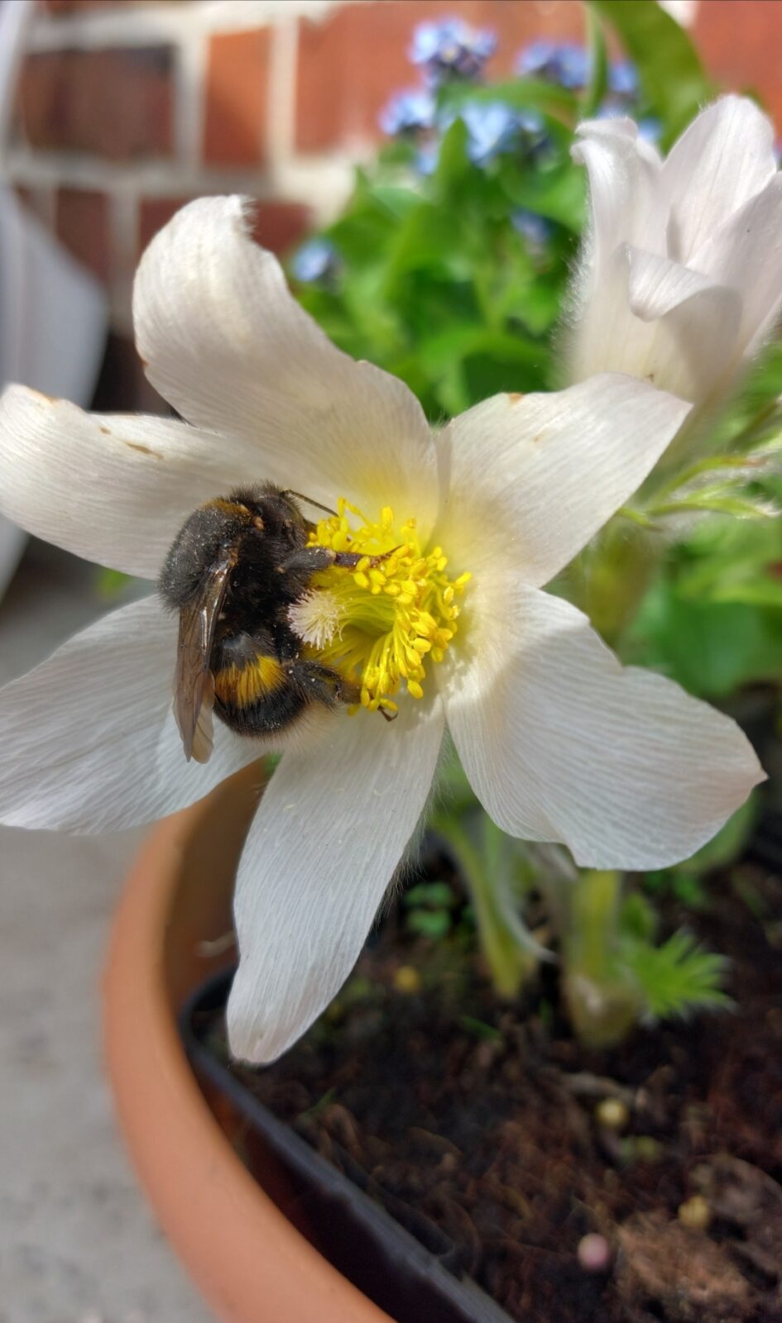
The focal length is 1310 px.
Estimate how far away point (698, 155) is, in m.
0.09
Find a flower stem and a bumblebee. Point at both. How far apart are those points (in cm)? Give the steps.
Flower stem: at (492, 901), depth ≈ 14.4 cm
Bumblebee: at (245, 618), depth ≈ 10.5 cm
Gap across the image ≈ 3.8 cm
Depth gap = 14.4 − 10.5 = 3.9 cm
Total distance = √(gap across the image² + depth gap²) = √(3.8² + 3.9²) = 5.4 cm
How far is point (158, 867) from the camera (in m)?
0.15
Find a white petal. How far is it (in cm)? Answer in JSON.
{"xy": [323, 870], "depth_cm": 10.1}
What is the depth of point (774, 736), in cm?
20.1
